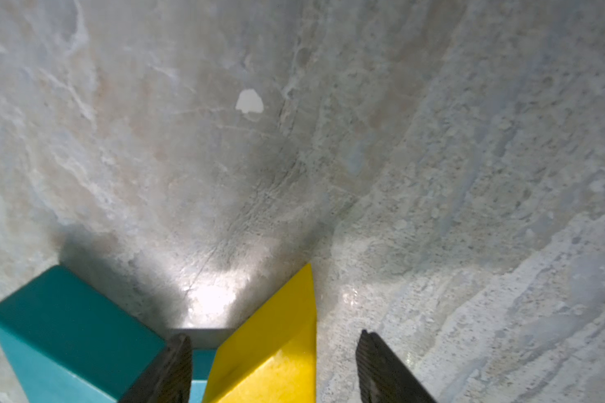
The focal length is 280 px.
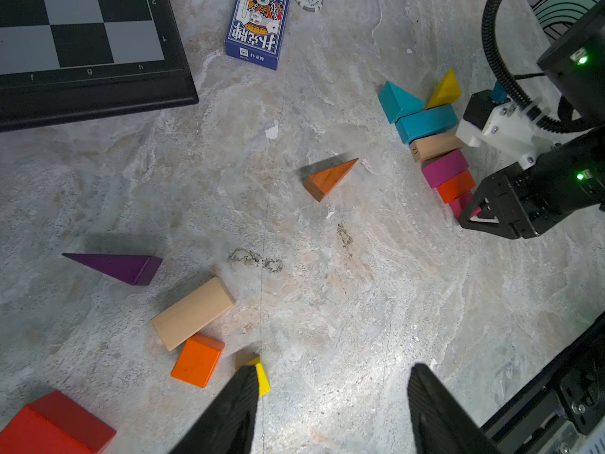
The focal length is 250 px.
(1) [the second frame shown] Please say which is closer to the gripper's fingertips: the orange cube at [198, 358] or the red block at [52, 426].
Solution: The orange cube.
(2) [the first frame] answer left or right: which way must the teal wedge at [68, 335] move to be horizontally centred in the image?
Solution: Right.
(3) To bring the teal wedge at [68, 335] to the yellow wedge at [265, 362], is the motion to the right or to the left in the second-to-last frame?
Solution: Right.
